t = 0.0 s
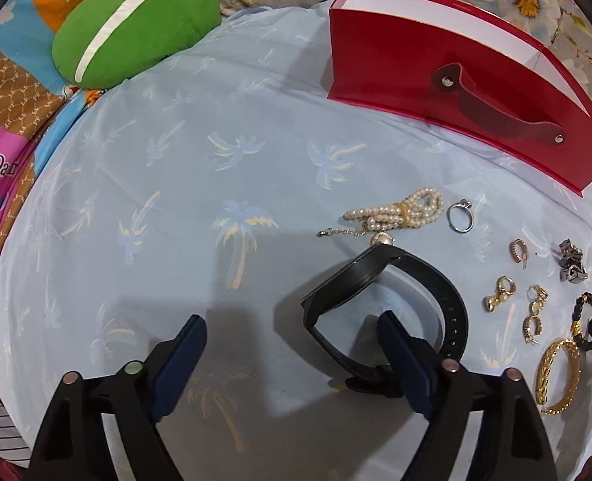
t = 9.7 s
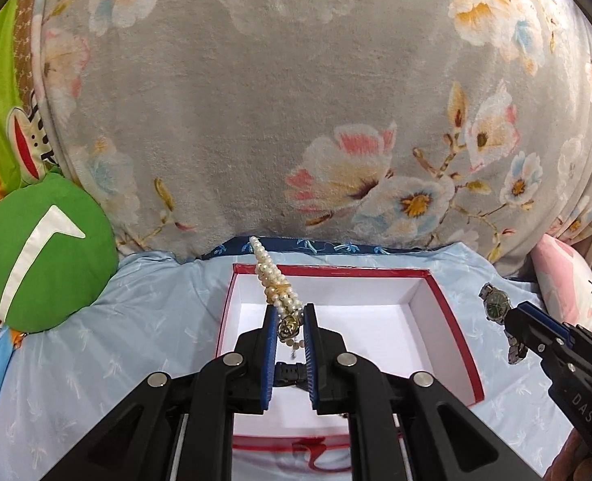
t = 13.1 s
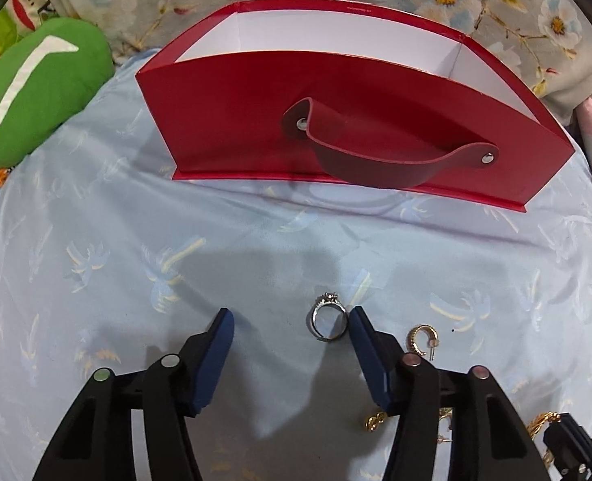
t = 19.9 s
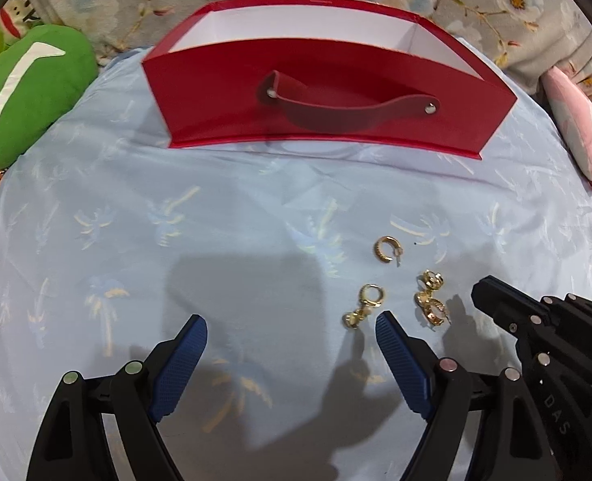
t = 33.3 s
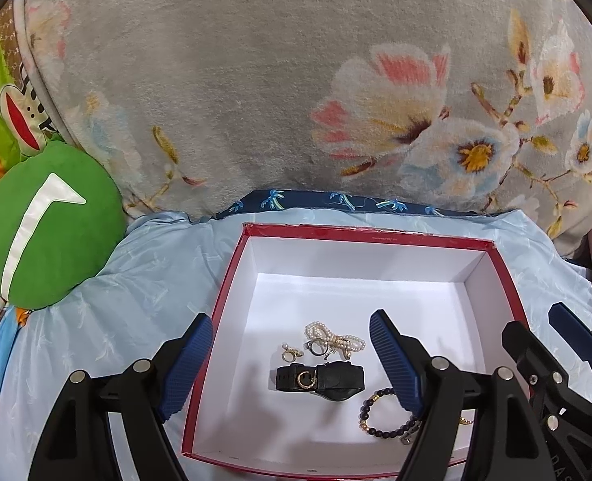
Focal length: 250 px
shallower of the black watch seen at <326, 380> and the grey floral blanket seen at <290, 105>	the black watch
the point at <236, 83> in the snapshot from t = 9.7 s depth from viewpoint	286 millimetres
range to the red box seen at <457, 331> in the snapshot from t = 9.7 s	292 millimetres
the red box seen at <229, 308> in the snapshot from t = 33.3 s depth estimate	240 millimetres
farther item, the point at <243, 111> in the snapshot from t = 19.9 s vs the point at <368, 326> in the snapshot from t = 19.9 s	the point at <243, 111> in the snapshot from t = 19.9 s
